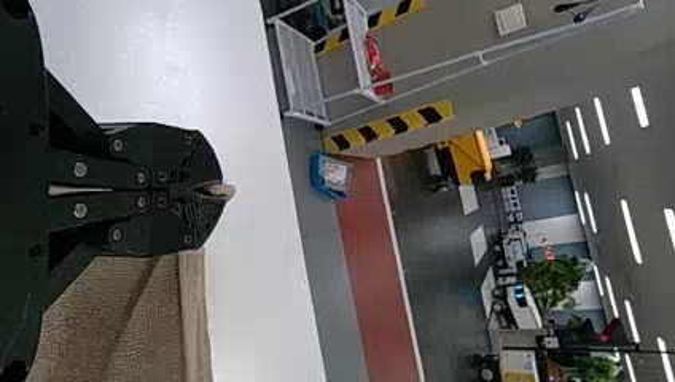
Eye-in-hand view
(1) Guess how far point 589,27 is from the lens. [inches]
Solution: 59.9
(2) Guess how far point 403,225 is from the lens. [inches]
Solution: 130.1
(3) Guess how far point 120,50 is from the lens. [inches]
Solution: 10.8
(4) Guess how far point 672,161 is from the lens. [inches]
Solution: 168.3
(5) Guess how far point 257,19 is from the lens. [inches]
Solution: 17.5
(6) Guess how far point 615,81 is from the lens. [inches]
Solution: 72.3
